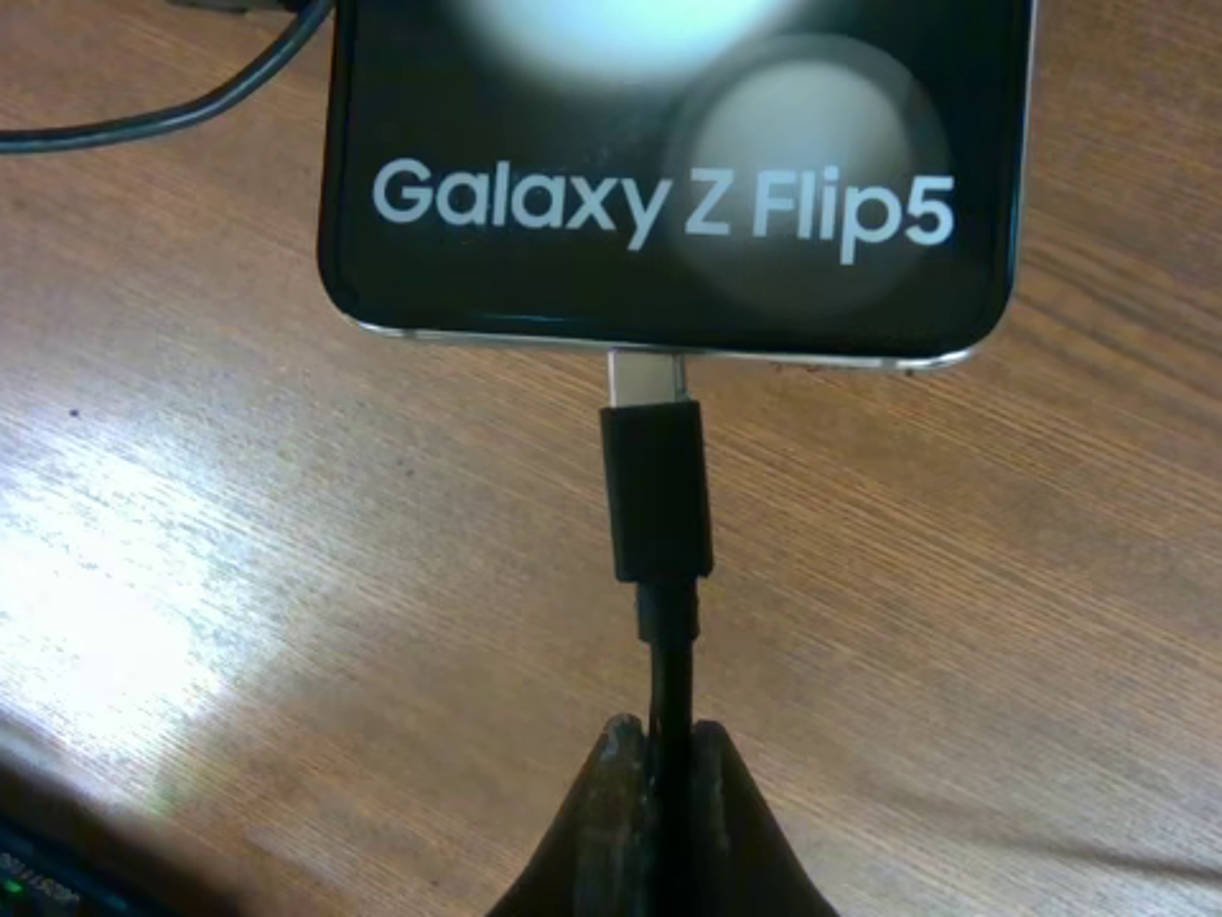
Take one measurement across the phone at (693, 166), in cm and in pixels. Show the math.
Actual span: about 7.0 cm
Endpoints: (330, 144), (1019, 187)
Span in pixels = sqrt((1019 - 330)^2 + (187 - 144)^2) = 690 px
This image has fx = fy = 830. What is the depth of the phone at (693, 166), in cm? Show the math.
Depth = focal length * actual span / span in pixels = 830 * 7.0 / 690 = 8.4 cm
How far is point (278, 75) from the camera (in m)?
0.310
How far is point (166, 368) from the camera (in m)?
0.320
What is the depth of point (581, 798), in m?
0.072
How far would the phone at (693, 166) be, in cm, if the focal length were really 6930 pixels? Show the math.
Depth = focal length * actual span / span in pixels = 6930 * 7.0 / 690 = 70.3 cm
